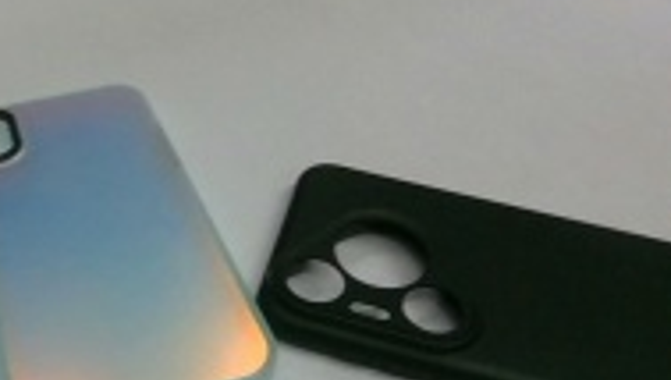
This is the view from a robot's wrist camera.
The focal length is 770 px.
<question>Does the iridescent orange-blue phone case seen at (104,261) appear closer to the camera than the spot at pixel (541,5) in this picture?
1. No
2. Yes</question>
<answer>2</answer>
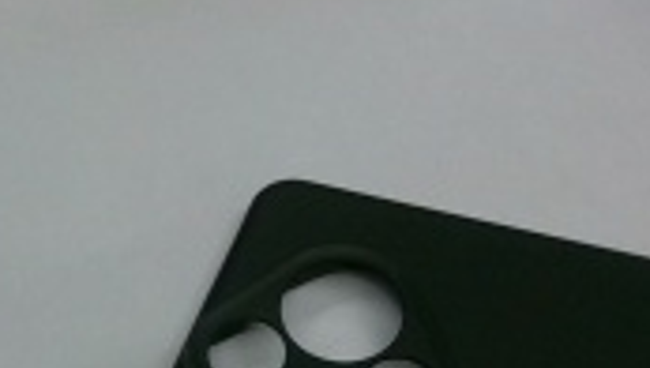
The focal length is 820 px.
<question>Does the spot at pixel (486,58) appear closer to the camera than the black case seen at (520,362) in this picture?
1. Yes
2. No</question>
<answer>2</answer>
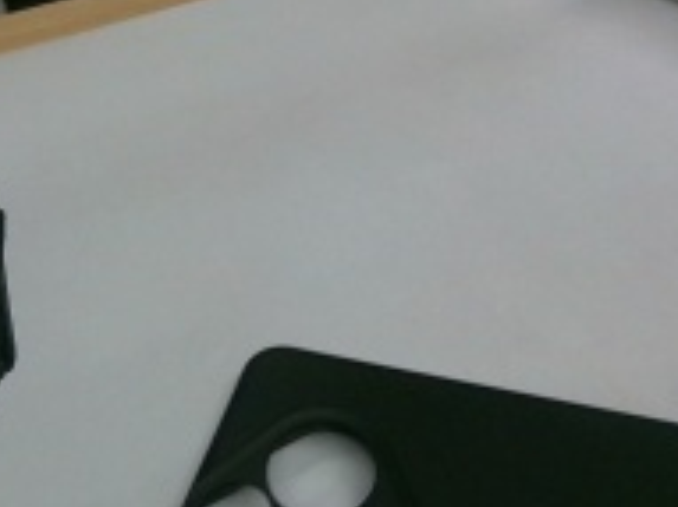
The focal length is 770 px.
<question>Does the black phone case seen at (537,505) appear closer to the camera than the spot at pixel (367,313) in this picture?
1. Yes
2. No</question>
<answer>1</answer>
